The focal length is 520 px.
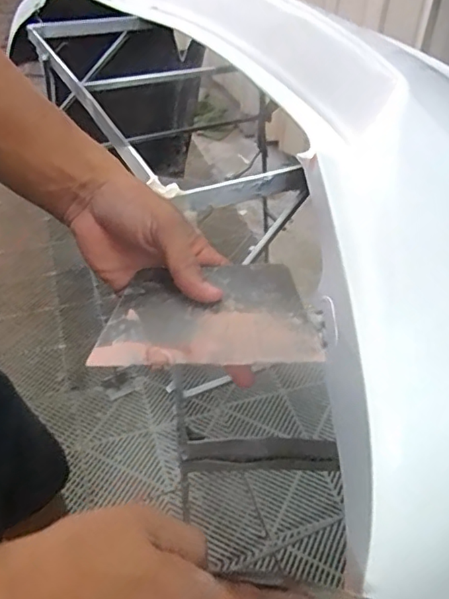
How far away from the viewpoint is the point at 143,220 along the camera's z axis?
362mm

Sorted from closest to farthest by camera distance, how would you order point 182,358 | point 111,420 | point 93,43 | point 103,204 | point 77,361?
point 182,358
point 103,204
point 93,43
point 111,420
point 77,361

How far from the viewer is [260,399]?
1500mm

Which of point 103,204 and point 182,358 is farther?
point 103,204

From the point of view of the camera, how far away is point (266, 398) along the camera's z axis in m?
1.500

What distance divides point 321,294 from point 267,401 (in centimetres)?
113.4

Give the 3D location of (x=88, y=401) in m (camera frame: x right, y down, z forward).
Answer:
(-0.387, 0.290, 1.480)

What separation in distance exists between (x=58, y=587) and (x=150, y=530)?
0.056m

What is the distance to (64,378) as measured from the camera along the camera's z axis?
1.573 metres

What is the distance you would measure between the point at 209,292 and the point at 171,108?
141.0 cm

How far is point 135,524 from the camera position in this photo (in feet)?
0.970

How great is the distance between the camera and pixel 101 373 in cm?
154.8

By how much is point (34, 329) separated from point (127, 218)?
1.477m

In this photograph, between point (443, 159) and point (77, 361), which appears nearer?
point (443, 159)

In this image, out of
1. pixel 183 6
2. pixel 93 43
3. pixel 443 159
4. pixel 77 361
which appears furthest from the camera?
pixel 77 361

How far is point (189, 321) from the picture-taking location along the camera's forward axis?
35.4 centimetres

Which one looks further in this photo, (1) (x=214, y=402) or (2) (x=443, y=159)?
(1) (x=214, y=402)

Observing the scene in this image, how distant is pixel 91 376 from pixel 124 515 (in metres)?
1.315

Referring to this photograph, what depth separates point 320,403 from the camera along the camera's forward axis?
4.832ft

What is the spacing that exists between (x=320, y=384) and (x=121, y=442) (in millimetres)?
570

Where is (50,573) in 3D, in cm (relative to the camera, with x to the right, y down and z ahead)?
(-9.0, 14.1, 26.9)

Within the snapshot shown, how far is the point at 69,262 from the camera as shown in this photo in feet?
6.503

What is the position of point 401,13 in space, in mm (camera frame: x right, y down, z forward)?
(580, -936, 1708)
